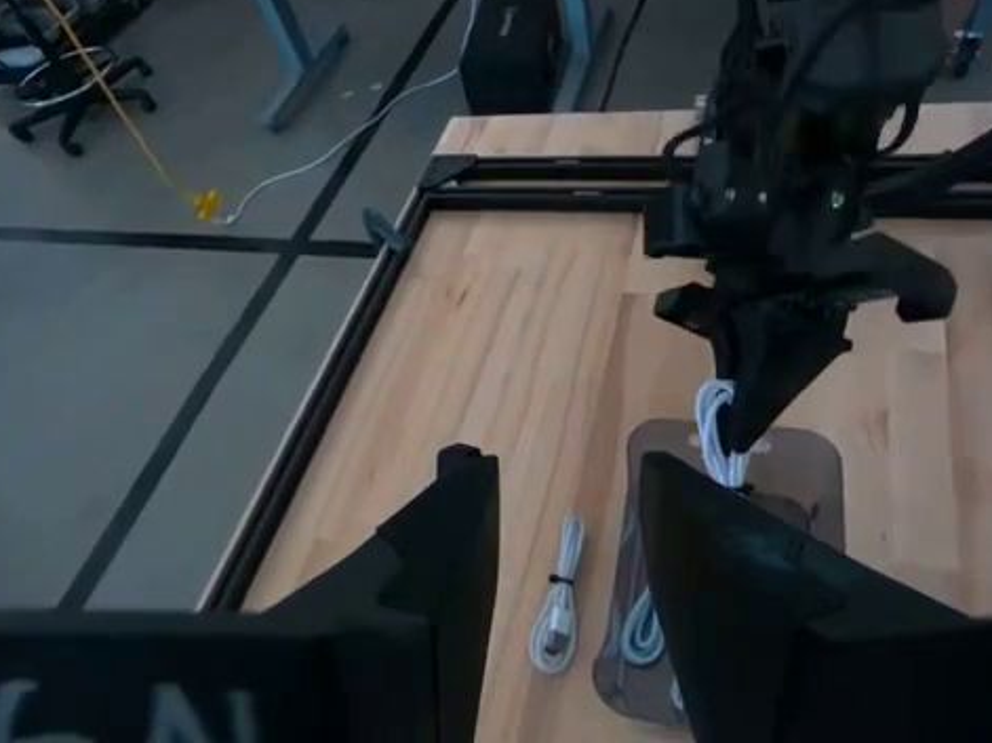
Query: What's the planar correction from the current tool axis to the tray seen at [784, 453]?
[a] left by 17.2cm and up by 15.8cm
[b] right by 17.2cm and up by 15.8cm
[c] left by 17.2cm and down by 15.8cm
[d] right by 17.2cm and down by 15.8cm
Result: [d] right by 17.2cm and down by 15.8cm
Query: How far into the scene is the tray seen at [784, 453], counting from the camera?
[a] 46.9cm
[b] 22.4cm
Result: [a] 46.9cm
